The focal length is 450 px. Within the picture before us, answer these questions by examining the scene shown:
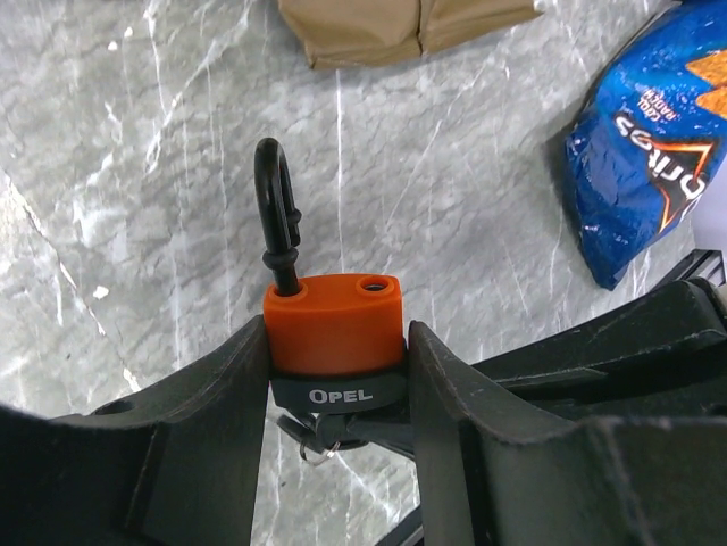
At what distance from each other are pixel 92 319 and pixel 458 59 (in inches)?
11.62

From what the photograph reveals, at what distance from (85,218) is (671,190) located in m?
0.45

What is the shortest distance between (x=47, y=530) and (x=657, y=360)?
0.16 metres

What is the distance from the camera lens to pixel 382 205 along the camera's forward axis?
12.03 inches

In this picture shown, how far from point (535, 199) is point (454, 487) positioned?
359mm

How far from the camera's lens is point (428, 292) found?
334 mm

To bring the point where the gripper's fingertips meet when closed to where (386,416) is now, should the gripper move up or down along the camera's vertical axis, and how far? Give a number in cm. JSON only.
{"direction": "down", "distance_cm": 3.1}

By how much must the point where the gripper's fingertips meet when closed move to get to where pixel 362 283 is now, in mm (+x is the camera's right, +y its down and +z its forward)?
(6, -15, -11)

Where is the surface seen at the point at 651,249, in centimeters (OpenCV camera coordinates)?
(32.6, -2.9, 49.7)

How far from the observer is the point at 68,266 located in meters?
0.22

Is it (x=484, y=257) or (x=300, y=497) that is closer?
(x=300, y=497)

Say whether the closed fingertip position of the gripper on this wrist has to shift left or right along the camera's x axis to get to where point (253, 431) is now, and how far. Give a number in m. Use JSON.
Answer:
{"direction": "left", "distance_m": 0.022}

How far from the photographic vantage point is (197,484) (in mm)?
76

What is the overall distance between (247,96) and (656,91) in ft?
1.25

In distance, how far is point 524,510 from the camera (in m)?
0.05

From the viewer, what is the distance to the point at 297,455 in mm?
291

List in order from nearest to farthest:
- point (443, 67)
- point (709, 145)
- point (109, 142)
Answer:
point (109, 142) < point (443, 67) < point (709, 145)

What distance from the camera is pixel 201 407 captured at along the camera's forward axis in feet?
0.25

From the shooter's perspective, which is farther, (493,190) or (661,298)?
(493,190)

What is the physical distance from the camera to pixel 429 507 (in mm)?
97

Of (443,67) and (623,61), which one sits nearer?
(443,67)

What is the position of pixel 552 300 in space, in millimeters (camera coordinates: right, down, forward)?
(178, 23, 413)

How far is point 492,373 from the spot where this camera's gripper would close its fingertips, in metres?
0.06

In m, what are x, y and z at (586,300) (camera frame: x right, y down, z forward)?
(0.224, 0.025, 0.441)

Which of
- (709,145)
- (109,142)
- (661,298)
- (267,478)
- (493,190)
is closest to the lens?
(661,298)

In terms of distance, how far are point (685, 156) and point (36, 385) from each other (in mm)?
522

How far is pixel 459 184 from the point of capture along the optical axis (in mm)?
339
